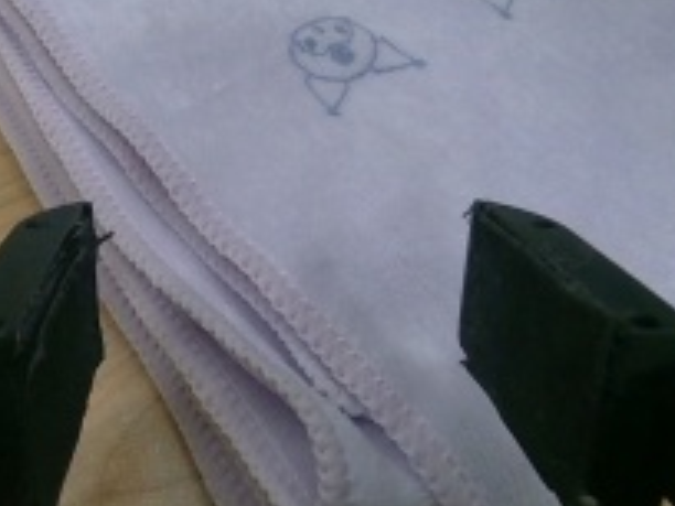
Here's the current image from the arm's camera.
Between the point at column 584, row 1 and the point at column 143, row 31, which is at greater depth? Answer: The point at column 584, row 1.
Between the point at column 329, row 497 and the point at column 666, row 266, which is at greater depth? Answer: The point at column 666, row 266.
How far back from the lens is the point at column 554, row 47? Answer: Around 172mm.
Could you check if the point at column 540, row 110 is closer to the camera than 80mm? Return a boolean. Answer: False
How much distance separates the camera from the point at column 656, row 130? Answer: Around 164mm.
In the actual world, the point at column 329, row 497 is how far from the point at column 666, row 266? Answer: Around 80mm.
